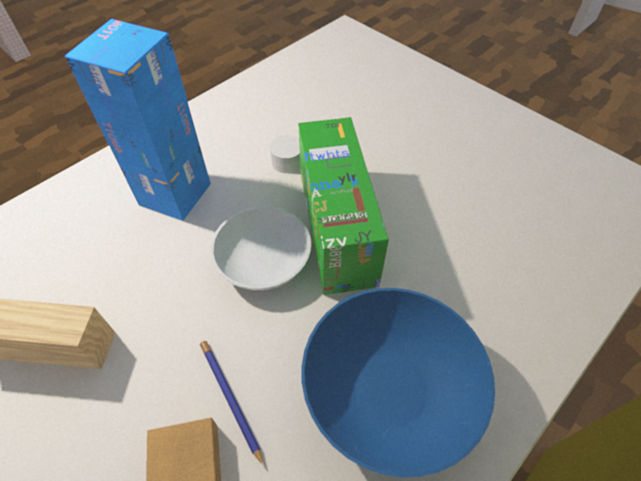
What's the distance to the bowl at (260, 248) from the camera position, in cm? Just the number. 56.1
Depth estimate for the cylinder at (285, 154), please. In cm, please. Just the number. 61.8
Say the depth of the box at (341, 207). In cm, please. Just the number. 48.2
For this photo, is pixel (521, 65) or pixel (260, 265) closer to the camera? pixel (260, 265)
